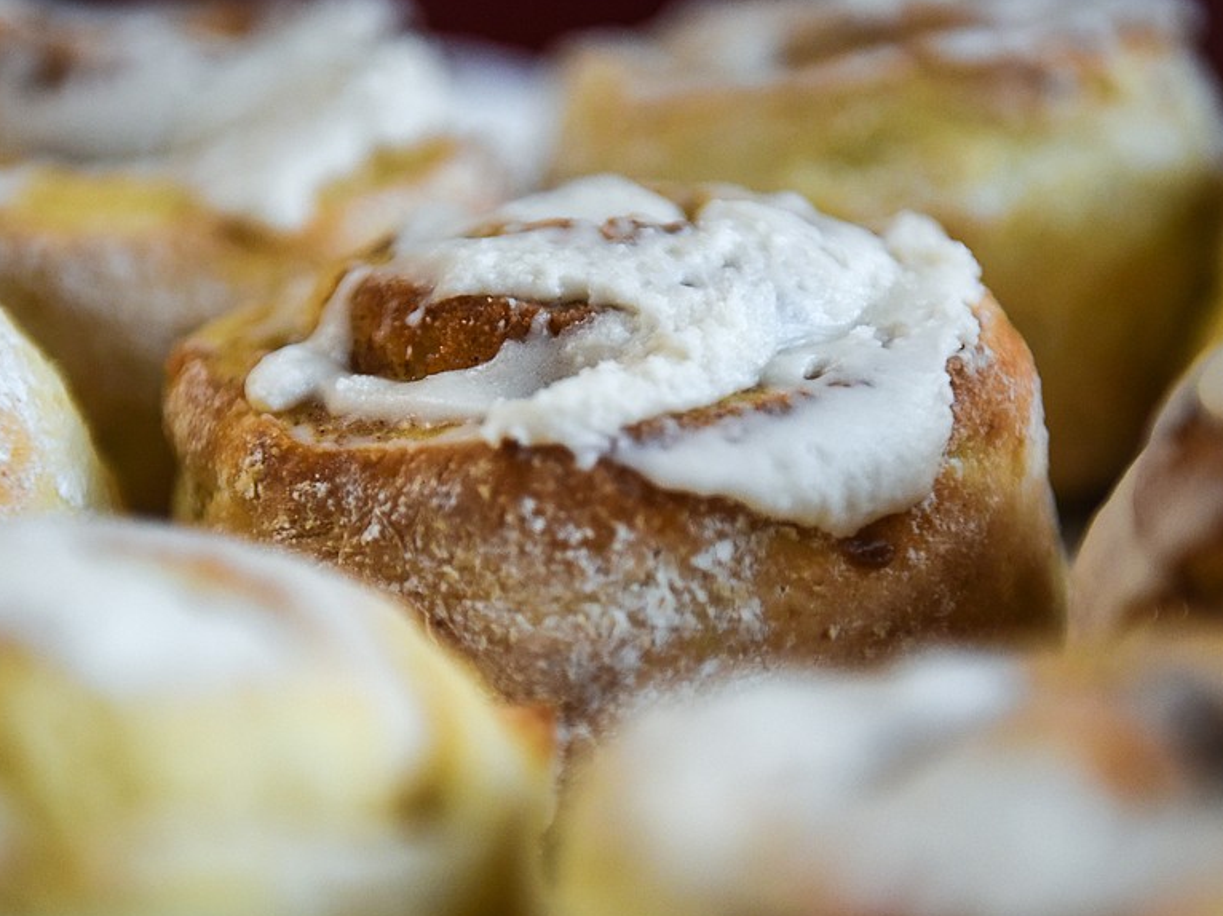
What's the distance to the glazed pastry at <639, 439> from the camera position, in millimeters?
215 millimeters
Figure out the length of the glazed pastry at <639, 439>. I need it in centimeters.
8.2 centimeters
